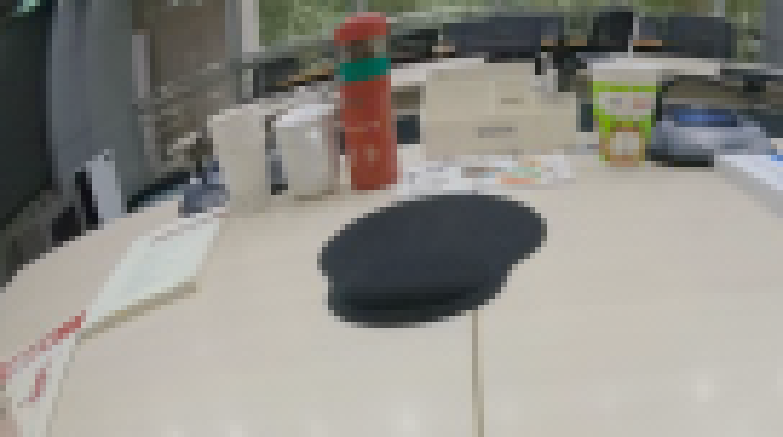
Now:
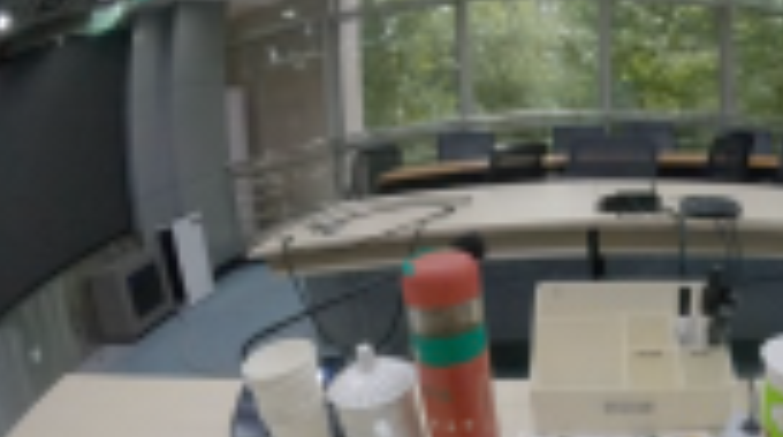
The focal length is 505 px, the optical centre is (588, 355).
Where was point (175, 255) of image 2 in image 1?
[89, 190]
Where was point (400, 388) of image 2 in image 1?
[325, 113]
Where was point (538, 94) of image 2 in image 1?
[429, 4]
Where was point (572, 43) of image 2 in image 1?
out of view
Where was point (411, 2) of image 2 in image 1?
out of view
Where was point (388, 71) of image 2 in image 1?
out of view
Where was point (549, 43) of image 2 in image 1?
out of view
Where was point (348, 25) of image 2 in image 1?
out of view
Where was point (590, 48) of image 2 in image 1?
out of view
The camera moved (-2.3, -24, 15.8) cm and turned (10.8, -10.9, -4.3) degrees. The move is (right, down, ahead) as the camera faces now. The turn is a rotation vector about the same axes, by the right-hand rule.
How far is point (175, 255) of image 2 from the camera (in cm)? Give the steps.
Same point in image 1: (89, 190)
Lens distortion: too large to triangulate
Estimated depth ≈ 301.3 cm
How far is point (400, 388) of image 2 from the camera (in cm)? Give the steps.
Same point in image 1: (325, 113)
Lens distortion: too large to triangulate
Estimated depth ≈ 43.6 cm
